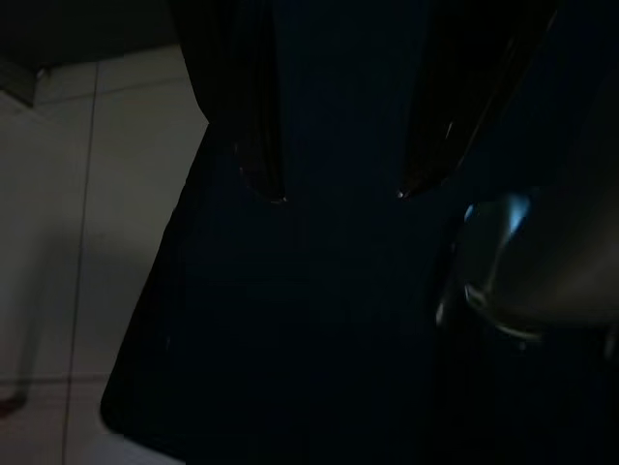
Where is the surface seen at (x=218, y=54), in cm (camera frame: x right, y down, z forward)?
(-1.5, -3.1, 6.3)

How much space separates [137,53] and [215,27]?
3.044 feet

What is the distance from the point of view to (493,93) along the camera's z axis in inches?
2.60

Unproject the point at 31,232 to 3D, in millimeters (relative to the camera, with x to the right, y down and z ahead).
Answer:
(-620, -20, 852)

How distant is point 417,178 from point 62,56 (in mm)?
1027

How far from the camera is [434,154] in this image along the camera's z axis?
82mm

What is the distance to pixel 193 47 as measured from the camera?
0.064m

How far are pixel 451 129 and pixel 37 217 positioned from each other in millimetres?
1010

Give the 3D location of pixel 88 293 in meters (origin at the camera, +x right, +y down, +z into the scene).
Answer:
(-0.455, 0.105, 0.789)

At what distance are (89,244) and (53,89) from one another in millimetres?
422

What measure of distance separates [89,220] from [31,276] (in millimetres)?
178

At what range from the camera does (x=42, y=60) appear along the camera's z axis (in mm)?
854

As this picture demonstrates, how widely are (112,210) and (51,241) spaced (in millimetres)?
155

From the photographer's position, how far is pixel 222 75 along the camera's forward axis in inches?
2.58

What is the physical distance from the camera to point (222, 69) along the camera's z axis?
6.5 centimetres

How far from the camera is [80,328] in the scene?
77.3 cm

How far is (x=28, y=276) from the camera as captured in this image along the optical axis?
83.2 centimetres

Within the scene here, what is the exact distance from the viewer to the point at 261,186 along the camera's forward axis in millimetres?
93
